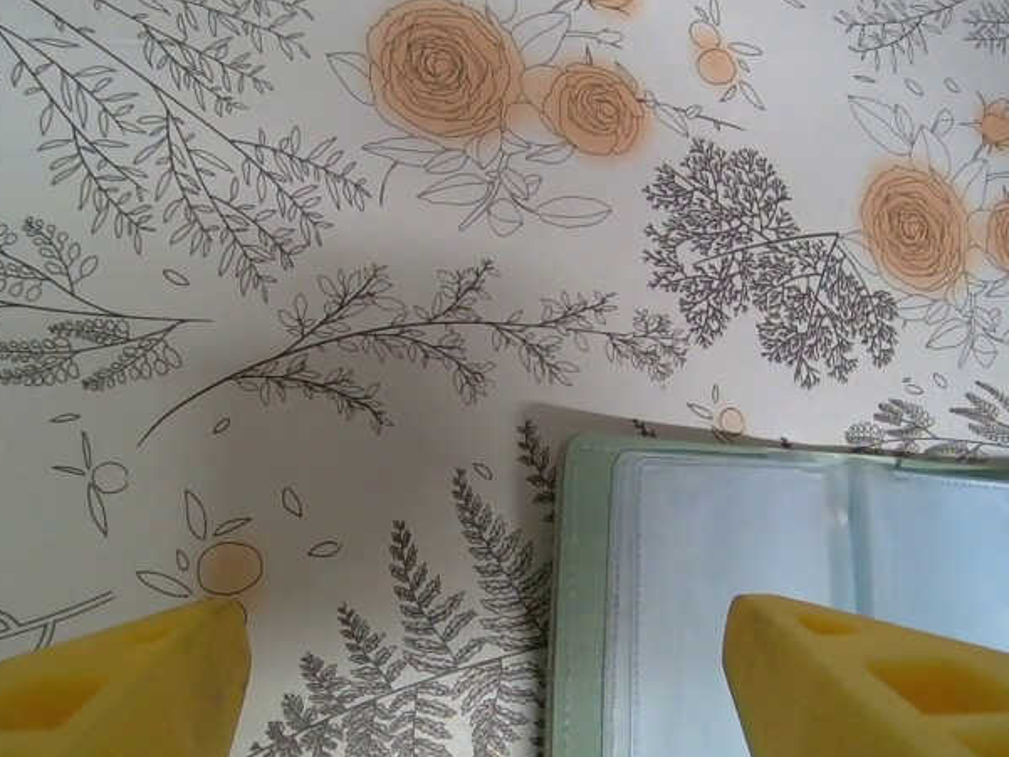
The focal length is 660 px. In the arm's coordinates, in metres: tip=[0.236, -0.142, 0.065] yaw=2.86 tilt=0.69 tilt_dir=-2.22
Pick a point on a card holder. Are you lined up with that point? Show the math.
Card holder: at (724, 554)
Going straight down, the gripper lands at: (421, 585)
Offset right in the image ≈ 0.073 m
Offset up in the image ≈ 0.004 m
Image right, in the arm's axes = (cos(yaw), sin(yaw)) = (cos(2.86), sin(2.86)) = (-0.961, 0.278)
Image up, in the arm's axes = (-sin(yaw), cos(yaw)) = (-0.278, -0.961)
Move = offset right · image right + offset up · image up = 0.073 · (-0.961, 0.278) + 0.004 · (-0.278, -0.961) = (-0.071, 0.016) m
Target = tip + move = (0.236, -0.142) + (-0.071, 0.016) = (0.165, -0.126) m
Distance to move = √((-0.071)² + 0.016²) = 0.073 m
Lined up (within 0.02 m)? 0.073 ≥ 0.02, so no
